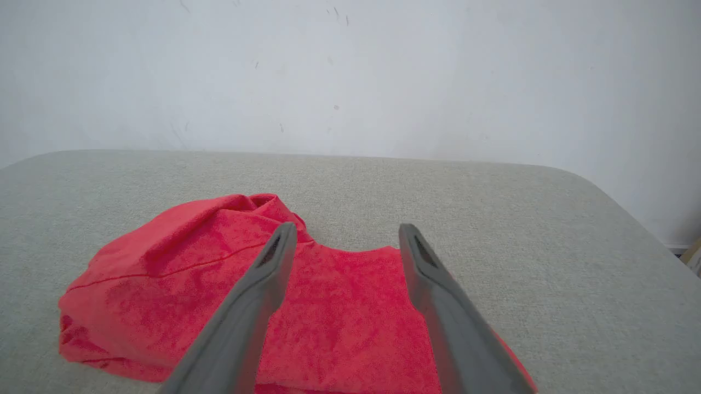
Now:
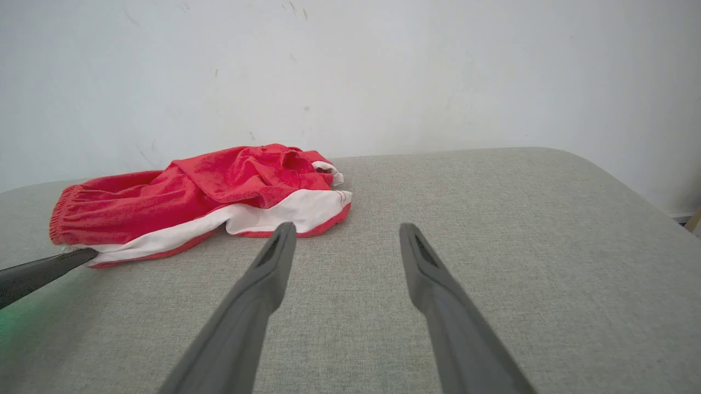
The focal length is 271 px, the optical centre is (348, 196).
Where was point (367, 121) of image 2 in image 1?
[390, 125]
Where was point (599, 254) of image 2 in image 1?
[593, 266]
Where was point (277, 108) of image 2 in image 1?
[309, 104]
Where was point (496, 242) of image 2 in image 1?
[504, 246]
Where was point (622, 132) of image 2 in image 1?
[629, 161]
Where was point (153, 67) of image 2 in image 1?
[198, 53]
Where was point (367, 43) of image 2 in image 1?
[401, 53]
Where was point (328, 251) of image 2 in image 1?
[357, 237]
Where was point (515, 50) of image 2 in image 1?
[537, 74]
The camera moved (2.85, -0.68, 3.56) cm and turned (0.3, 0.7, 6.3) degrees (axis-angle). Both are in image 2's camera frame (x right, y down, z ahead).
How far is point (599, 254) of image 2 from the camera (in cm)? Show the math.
In image 1: (593, 266)
Lens distortion: too large to triangulate
Depth by eye ≈ 22.5 cm
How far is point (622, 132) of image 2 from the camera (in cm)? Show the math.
In image 1: (629, 161)
Lens distortion: too large to triangulate
Depth by eye ≈ 51.8 cm
